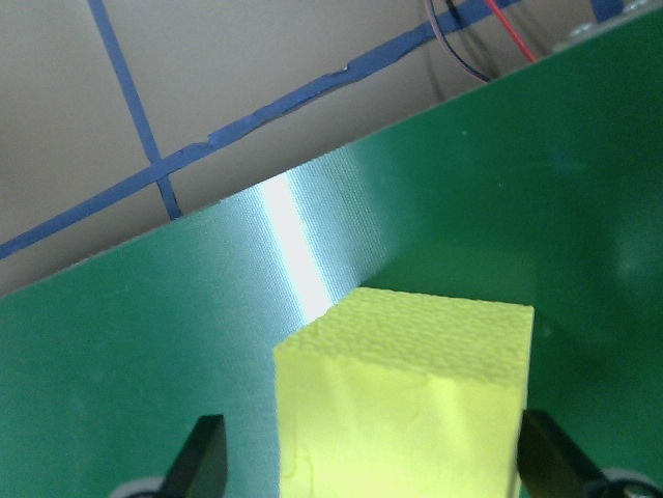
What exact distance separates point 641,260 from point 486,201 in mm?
48

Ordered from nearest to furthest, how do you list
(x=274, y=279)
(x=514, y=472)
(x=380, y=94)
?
(x=514, y=472), (x=274, y=279), (x=380, y=94)

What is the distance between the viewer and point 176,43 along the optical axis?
26.8 cm

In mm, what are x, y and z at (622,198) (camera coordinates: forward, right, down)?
(139, 84, -14)

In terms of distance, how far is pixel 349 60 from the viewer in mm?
232

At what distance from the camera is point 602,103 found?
0.448ft

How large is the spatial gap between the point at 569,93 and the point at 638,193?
3.5cm

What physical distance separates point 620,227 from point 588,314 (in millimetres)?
28

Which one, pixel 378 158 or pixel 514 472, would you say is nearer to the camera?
pixel 514 472

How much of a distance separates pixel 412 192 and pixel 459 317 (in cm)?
4.5

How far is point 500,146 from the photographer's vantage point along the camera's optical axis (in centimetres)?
15.0

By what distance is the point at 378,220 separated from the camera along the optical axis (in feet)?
0.559

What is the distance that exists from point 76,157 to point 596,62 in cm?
30.4

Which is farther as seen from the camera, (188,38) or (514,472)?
(188,38)

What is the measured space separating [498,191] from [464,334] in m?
0.049

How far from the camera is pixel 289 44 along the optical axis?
242 millimetres

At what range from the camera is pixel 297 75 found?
0.800ft

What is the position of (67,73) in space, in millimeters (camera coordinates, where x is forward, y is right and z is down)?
(304, -171, -111)

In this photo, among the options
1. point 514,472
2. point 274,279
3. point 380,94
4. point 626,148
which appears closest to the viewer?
point 514,472

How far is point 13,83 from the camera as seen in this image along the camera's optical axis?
32.5 centimetres

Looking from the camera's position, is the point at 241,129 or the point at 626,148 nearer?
the point at 626,148

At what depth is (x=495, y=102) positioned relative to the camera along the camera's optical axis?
14.7cm

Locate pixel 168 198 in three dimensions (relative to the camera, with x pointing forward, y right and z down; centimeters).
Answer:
(29.2, -10.2, -3.0)
